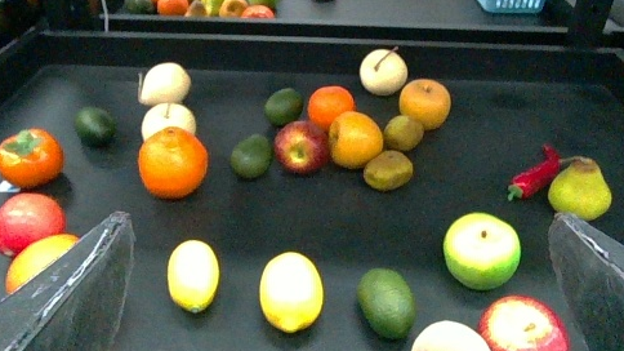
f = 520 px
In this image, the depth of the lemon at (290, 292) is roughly 20.7 in.
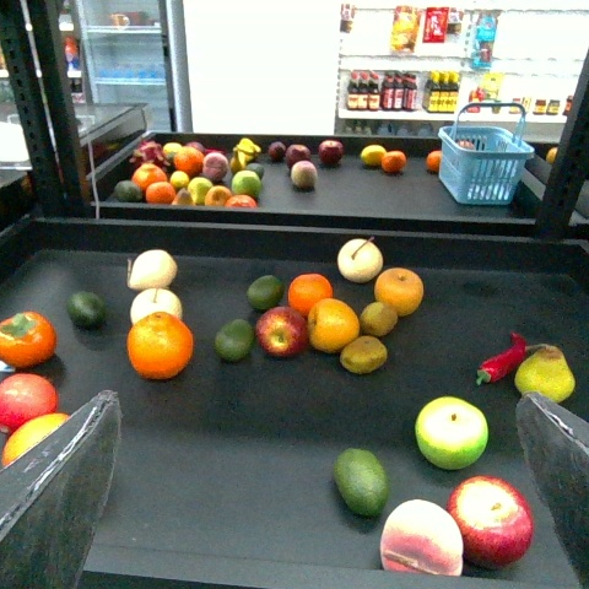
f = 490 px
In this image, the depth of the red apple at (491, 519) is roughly 18.4 in.
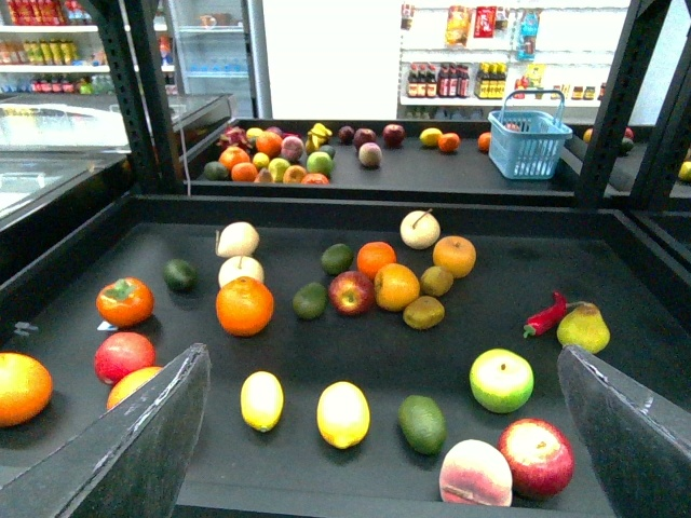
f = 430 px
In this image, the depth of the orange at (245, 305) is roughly 27.1 in.
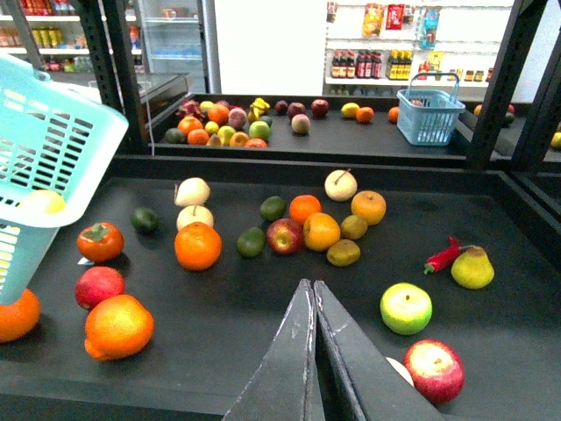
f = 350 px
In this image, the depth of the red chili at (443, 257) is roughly 29.1 in.
